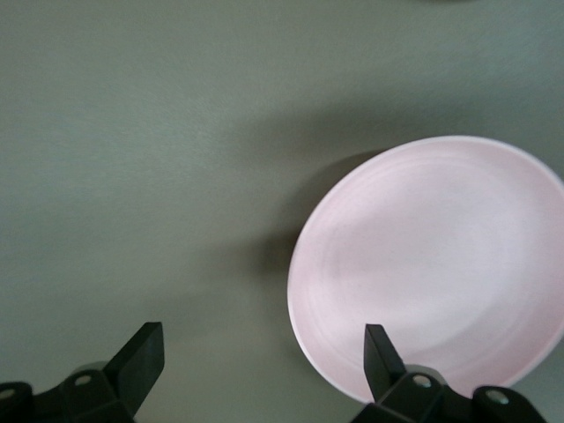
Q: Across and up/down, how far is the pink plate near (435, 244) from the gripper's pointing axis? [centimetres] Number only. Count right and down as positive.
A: 12.0, -3.4
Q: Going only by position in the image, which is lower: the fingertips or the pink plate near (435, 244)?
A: The fingertips.
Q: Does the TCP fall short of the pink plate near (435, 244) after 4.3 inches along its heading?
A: No.
